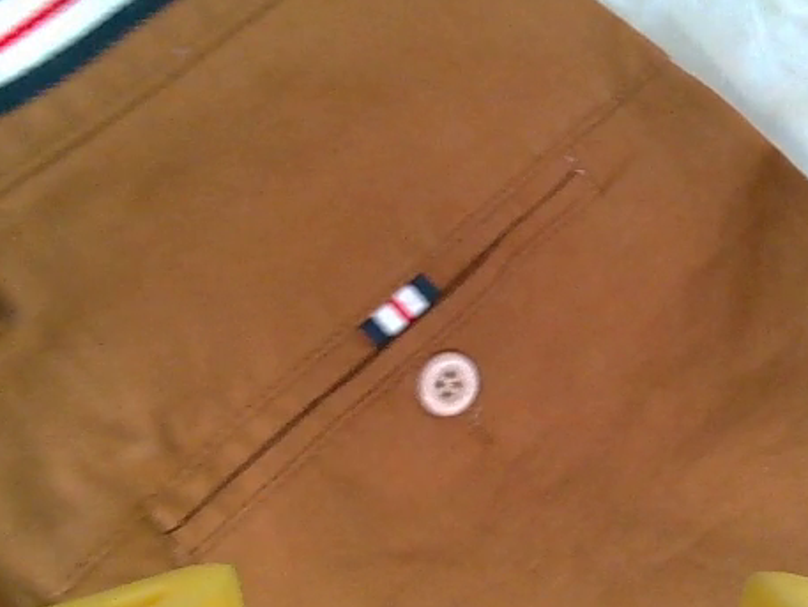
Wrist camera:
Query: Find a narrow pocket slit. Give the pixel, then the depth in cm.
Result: (285, 430), 14.9 cm
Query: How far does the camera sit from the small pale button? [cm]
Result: Around 16.2 cm
